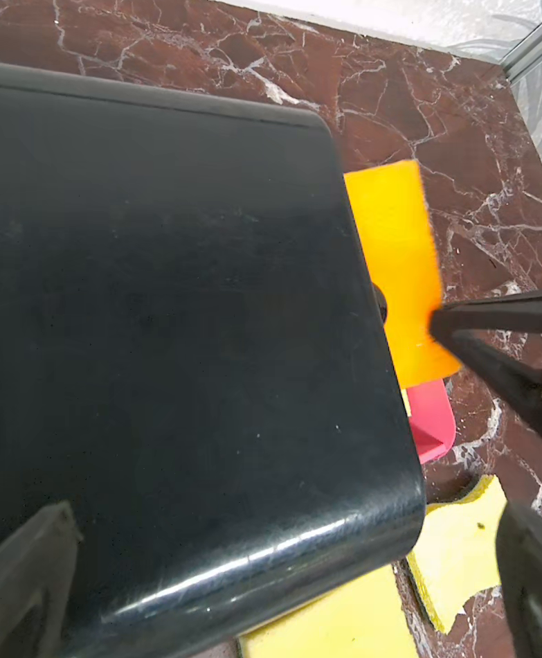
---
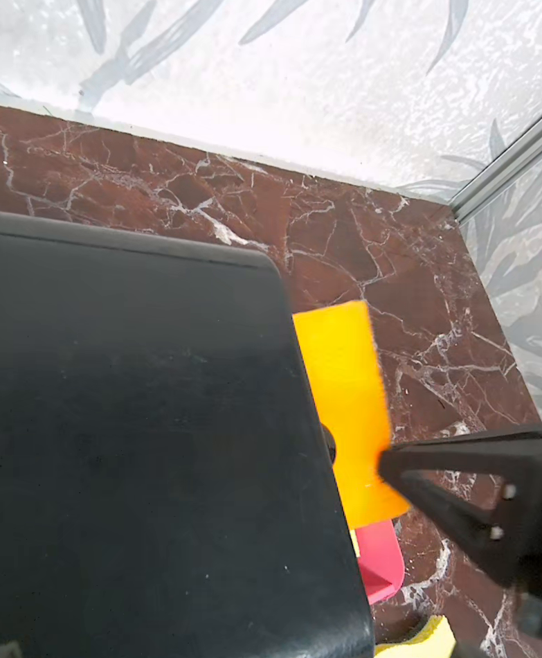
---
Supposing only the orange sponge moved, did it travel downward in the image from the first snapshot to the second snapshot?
Yes.
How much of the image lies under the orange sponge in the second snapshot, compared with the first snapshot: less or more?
Less.
